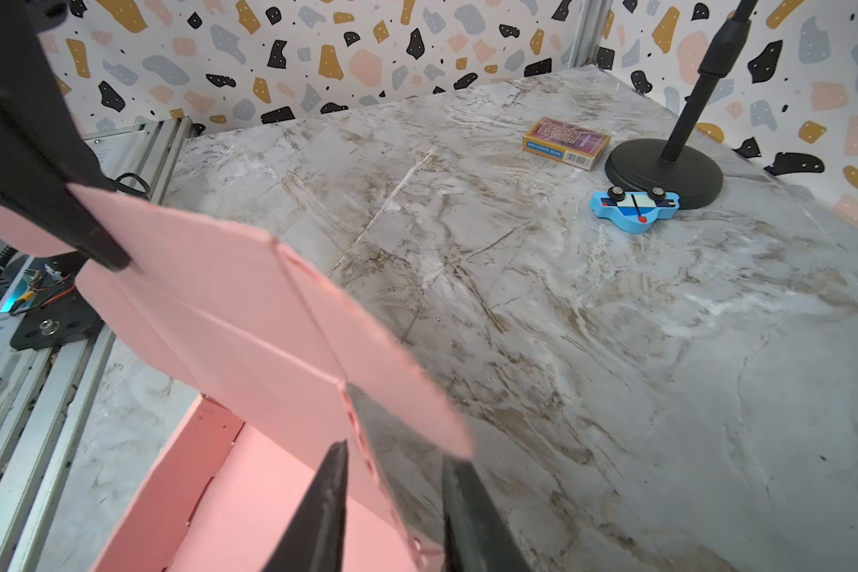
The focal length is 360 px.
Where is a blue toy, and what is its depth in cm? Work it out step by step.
Position in the image: (633, 211)
Endpoints: (634, 233), (635, 192)
Span in the image = sqrt((635 - 634)^2 + (233 - 192)^2) = 41 px
True span: about 4.2 cm
Depth = focal length * true span / span in the image = 360 * 4.2 / 41 = 36.9 cm
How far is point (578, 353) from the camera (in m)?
0.282
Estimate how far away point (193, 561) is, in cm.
20.9
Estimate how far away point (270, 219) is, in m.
0.416
